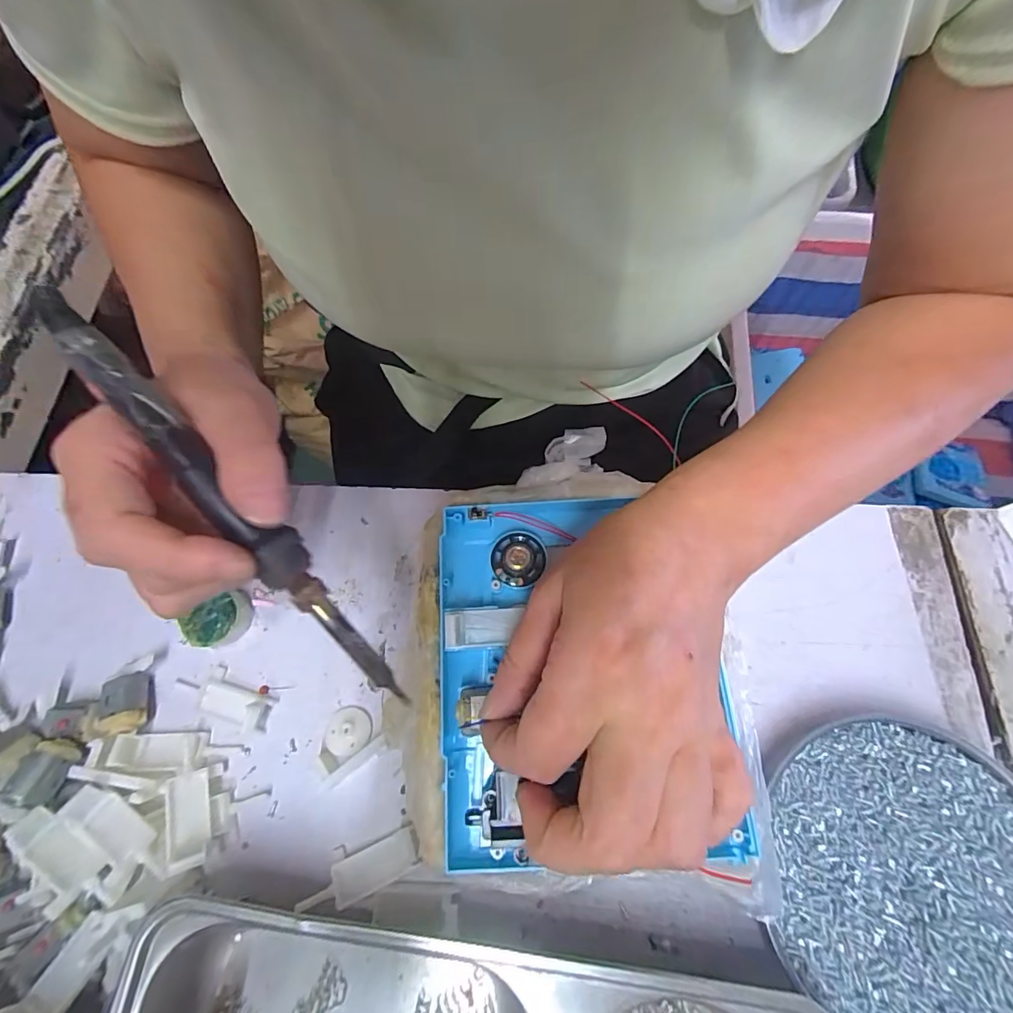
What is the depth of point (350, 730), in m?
0.244
